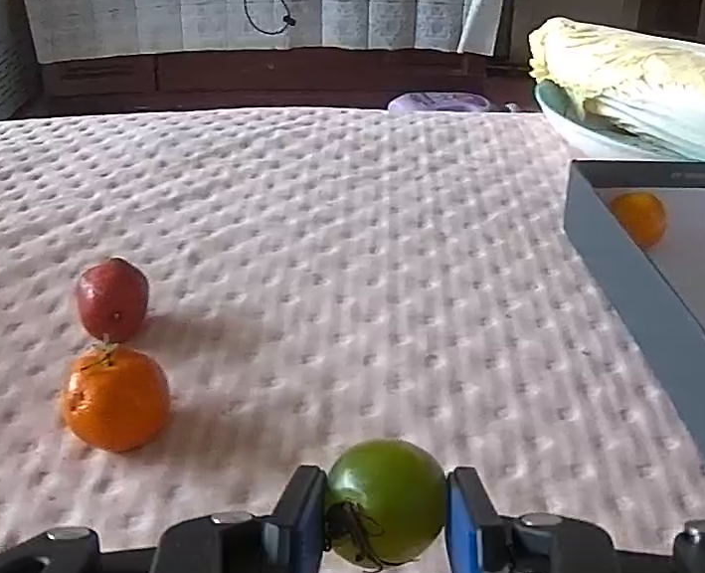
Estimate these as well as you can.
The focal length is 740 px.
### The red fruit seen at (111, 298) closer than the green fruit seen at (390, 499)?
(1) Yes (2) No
(2)

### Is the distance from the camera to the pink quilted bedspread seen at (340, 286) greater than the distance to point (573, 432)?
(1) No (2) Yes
(2)

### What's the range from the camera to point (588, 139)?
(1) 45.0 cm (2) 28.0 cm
(1)

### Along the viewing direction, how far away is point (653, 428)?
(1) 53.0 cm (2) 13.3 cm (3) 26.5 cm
(3)

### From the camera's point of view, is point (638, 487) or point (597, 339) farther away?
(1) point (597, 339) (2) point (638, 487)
(1)

